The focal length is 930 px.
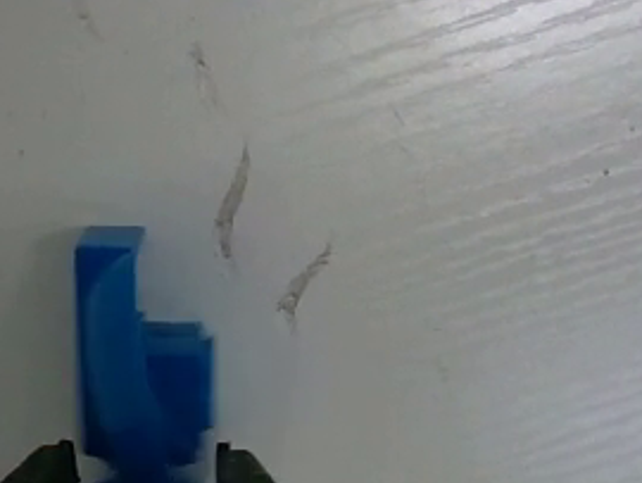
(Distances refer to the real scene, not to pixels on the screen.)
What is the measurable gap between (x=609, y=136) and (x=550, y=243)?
0.02 metres

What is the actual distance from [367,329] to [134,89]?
0.05m

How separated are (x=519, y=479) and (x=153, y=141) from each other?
8.5cm

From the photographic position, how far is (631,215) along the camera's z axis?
0.512 ft

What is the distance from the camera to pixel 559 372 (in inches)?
6.33

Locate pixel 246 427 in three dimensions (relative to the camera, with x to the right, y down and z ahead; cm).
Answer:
(-1.3, 3.2, 15.8)

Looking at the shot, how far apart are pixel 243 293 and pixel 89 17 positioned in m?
0.05

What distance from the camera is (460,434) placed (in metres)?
0.16

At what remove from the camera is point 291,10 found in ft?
0.47

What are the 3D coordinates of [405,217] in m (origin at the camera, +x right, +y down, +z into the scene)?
(0.013, -0.003, 0.153)

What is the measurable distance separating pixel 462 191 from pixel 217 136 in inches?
1.55

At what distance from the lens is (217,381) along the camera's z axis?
0.16 meters

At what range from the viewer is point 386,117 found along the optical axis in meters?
0.15

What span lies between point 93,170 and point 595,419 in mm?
94

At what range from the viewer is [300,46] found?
0.477 feet

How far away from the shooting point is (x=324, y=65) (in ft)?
0.48

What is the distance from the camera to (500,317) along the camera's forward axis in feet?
0.52

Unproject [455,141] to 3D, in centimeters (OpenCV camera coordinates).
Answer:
(2.0, -1.5, 15.1)
